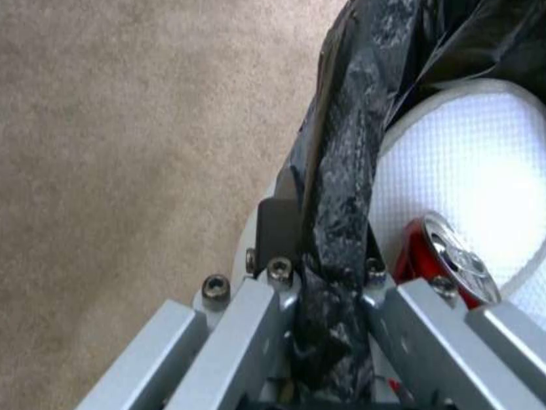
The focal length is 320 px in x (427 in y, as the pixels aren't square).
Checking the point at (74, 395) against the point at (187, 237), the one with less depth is the point at (74, 395).
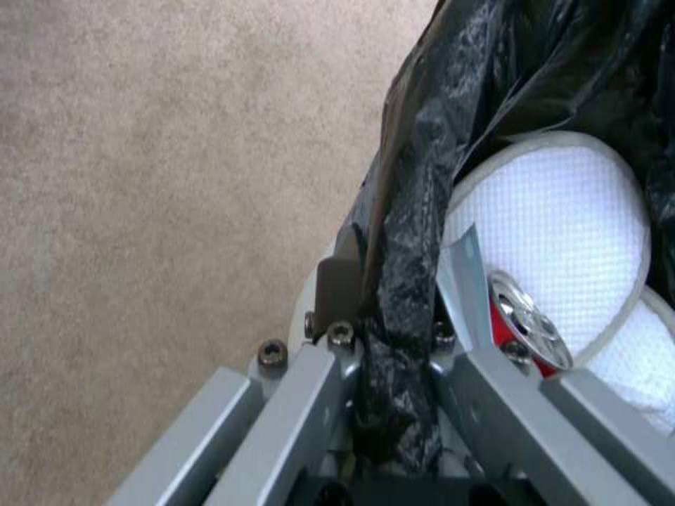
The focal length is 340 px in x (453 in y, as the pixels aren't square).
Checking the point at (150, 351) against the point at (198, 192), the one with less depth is the point at (150, 351).
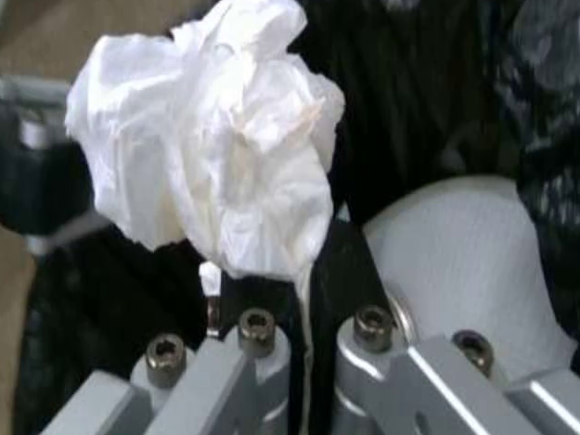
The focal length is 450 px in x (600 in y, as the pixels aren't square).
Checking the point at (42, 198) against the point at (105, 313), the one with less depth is the point at (42, 198).
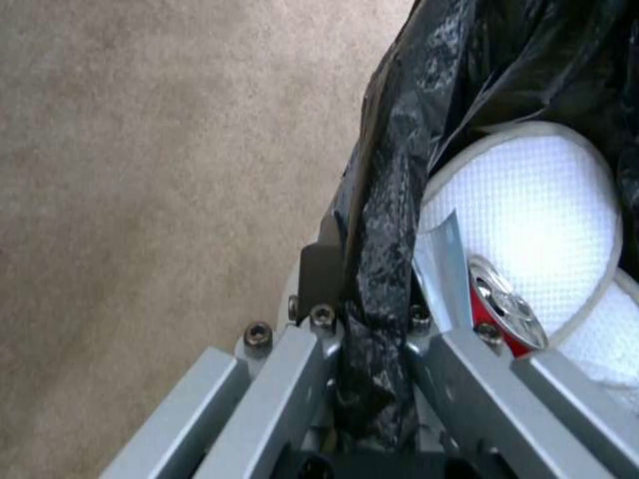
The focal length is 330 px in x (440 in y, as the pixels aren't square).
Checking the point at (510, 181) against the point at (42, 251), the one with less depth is the point at (510, 181).
